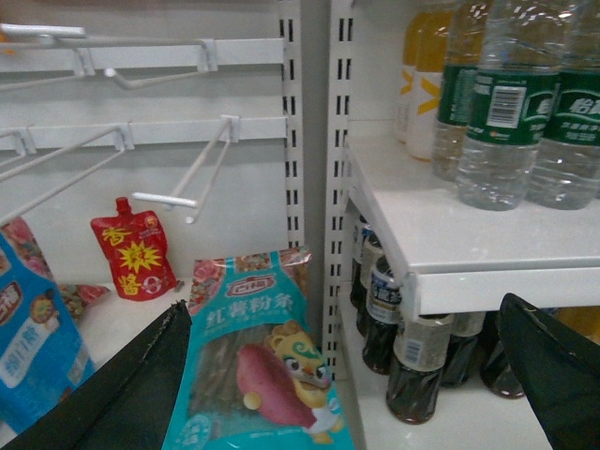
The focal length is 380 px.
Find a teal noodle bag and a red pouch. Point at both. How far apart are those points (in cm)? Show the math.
Teal noodle bag: pixel (257, 389), depth ≈ 40.5 cm
Red pouch: pixel (132, 239), depth ≈ 57.0 cm
Offset in the image plane ≈ 26.6 cm
Depth offset = 57.0 − 40.5 = 16.5 cm
Straight-line distance = √(offset in the image plane² + depth offset²) = √(26.6² + 16.5²) = 31.3 cm
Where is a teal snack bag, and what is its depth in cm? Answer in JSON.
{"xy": [44, 358], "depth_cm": 38.8}
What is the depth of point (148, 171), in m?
0.57
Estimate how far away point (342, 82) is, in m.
0.53
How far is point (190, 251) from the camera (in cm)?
64.3
